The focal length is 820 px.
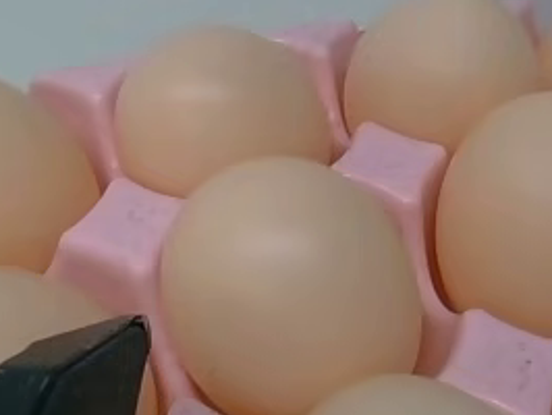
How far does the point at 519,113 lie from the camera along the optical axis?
13.2cm

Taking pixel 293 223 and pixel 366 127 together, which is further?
pixel 366 127

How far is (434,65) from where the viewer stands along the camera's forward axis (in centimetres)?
14.8

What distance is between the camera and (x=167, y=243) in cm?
11.6

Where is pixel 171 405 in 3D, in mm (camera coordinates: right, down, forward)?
(-14, 27, 109)

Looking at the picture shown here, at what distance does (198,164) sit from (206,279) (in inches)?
1.13

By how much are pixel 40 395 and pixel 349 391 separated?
0.128 feet

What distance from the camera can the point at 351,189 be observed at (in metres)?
0.118

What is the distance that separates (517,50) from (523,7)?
0.038 meters

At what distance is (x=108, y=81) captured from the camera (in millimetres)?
147

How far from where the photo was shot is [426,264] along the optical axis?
0.446 feet

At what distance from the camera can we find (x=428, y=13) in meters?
0.154

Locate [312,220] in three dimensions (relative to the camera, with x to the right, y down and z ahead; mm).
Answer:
(5, 2, 112)

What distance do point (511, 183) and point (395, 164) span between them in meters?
0.024

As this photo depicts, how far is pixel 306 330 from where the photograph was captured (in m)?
0.108

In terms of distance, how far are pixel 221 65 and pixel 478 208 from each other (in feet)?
0.157

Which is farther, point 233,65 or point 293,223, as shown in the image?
point 233,65

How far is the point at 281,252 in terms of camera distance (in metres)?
0.110

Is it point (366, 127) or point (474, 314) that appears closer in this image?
point (474, 314)

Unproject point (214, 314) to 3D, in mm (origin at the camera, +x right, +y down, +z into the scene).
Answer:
(-8, 14, 109)
